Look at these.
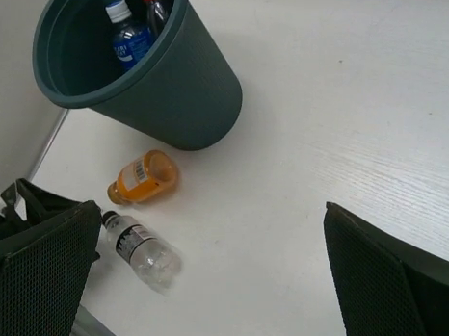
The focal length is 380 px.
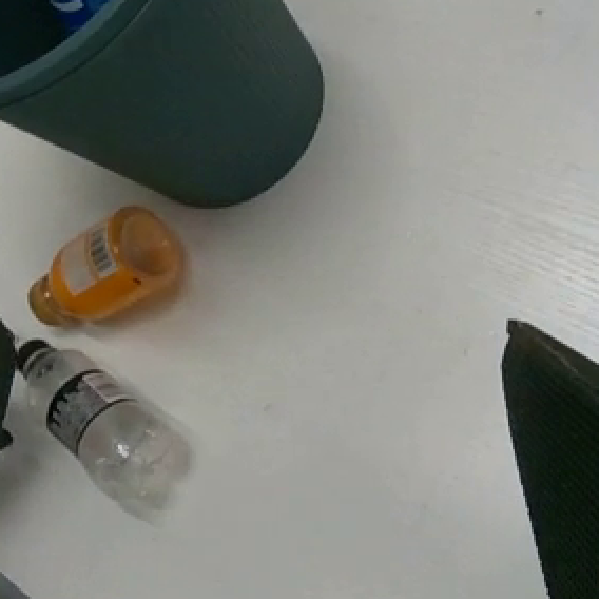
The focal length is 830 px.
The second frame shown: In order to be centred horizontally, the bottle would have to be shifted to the right.
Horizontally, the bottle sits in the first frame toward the left.
